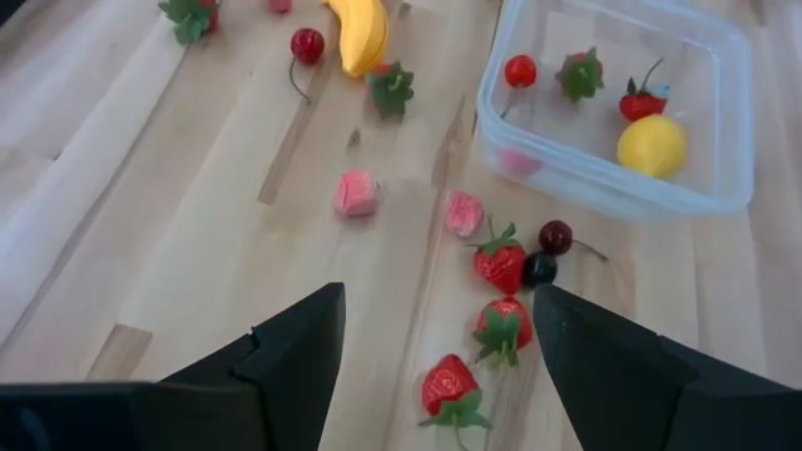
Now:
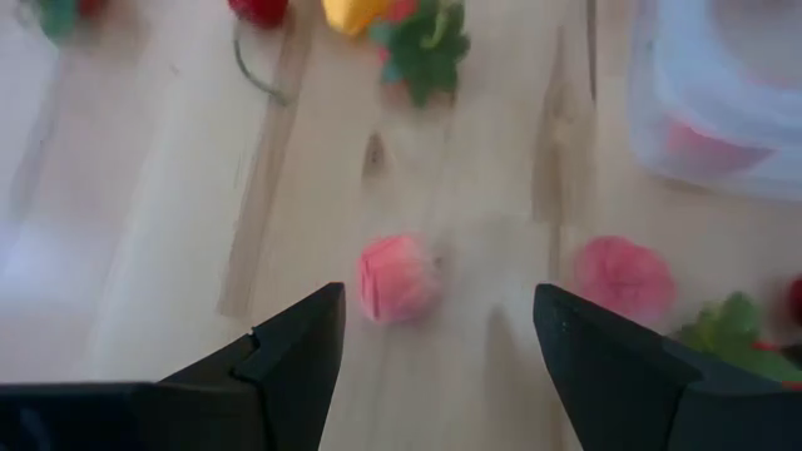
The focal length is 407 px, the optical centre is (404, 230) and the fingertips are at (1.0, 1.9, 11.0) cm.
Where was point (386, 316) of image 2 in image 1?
[349, 204]
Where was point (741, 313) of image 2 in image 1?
[510, 231]
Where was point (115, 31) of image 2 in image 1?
[215, 47]
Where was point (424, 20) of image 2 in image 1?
[392, 77]
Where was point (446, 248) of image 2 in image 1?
[384, 189]
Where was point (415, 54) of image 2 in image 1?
[384, 92]
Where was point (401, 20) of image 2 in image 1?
[381, 75]
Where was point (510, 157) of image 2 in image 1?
[424, 153]
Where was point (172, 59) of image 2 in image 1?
[251, 68]
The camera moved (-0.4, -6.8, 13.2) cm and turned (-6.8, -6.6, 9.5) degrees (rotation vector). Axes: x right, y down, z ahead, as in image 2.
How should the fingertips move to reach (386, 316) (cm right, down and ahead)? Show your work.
Match in image 1: (349, 204)
Lens distortion: small
Corrected for the turn = (349, 204) rotated by (6.8, 6.6, -9.5) degrees = (388, 161)
Parallax in y = 161 - 316 = -155 px
Pixels from centre = 161 - 230 = -69 px
Depth = (focal length × move down - pixels from centre × move ahead) / parallax = (407 × (-6.8) - (-69) × 13.2) / (-155) = (-2767.6 - (-910.8)) / (-155) = -1856.8 / (-155) = 12.0 cm
Right of the camera = (x - centre x) × depth / focal length = (386 - 404) × 12.0 / 407 = -0.5 cm
Down from the camera = (y - centre y) × depth / focal length = (316 - 230) × 12.0 / 407 = 2.5 cm
Offset = (right, down, depth) - fingertips = (-0.5, 2.5, 12.0) - (1.0, 1.9, 11.0) = (-1.5, 0.6, 1.0) cm
Between the fingers? maybe
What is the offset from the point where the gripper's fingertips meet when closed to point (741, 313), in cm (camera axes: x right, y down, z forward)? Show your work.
Match in image 1: (510, 231)
Lens distortion: small
Corrected for the turn = (510, 231) rotated by (6.8, 6.6, -9.5) degrees = (557, 159)
Parallax in x = 557 - 741 = -184 px
Pixels from centre = 557 - 404 = 153 px
Depth = (focal length × move right - pixels from centre × move ahead) / parallax = (407 × (-0.4) - 153 × 13.2) / (-184) = (-162.8 - 2019.6) / (-184) = -2182.4 / (-184) = 11.9 cm
Right of the camera ≈ 10.0 cm
Down from the camera ≈ 2.5 cm
Offset = (right, down, depth) - fingertips = (10.0, 2.5, 11.9) - (1.0, 1.9, 11.0) = (9.0, 0.6, 0.9) cm
Between the fingers? no
